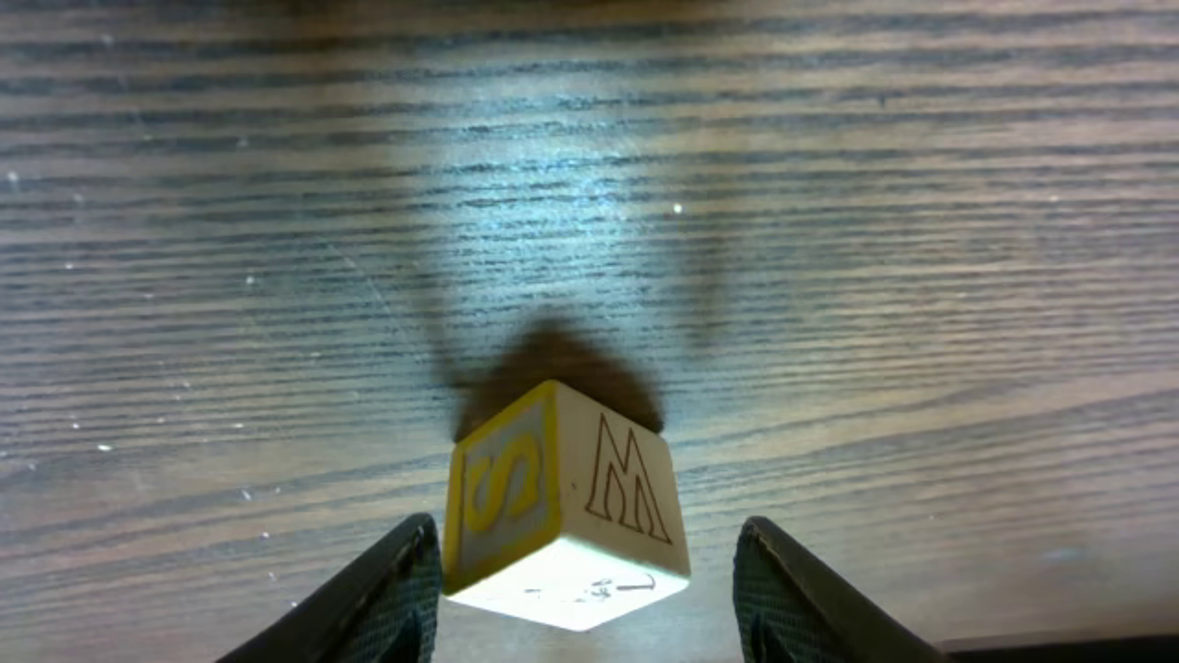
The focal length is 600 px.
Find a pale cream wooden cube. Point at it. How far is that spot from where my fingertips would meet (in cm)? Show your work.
Where the fingertips would meet: at (582, 548), depth ≈ 9.5 cm
Pale cream wooden cube: at (562, 544), depth ≈ 8.4 cm
Ahead = object depth - fingertip depth = 8.4 - 9.5 = -1.1 cm
Right of the fingertips ≈ -0.3 cm
Down from the fingertips ≈ -0.4 cm
Straight-line distance = √(ahead² + right² + down²) = √((-1.1)² + (-0.3)² + (-0.4)²) = 1.2 cm
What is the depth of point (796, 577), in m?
0.071
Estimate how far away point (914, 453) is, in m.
0.132
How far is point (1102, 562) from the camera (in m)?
0.194
